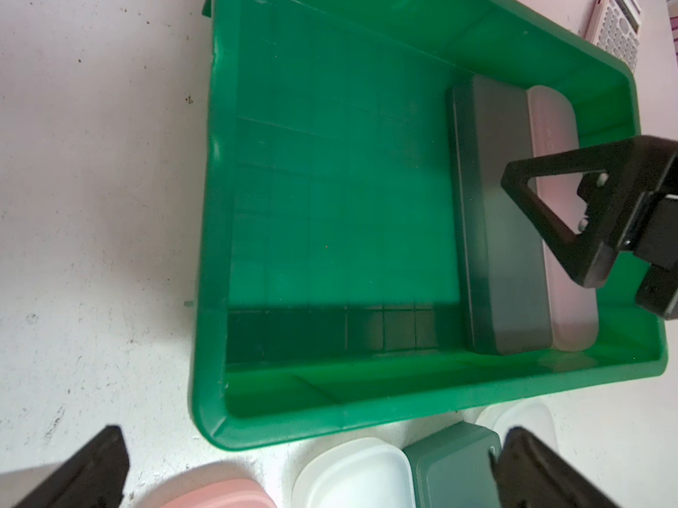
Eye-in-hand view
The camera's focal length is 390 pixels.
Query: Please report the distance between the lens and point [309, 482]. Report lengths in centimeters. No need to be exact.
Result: 22 centimeters
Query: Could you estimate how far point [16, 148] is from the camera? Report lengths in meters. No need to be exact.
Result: 0.16 meters
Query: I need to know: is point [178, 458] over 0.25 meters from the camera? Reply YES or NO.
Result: NO
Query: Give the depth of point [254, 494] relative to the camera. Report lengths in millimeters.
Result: 195 millimeters
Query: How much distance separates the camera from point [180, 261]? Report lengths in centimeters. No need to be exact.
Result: 20 centimeters
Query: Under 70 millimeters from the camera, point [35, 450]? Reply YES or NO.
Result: NO
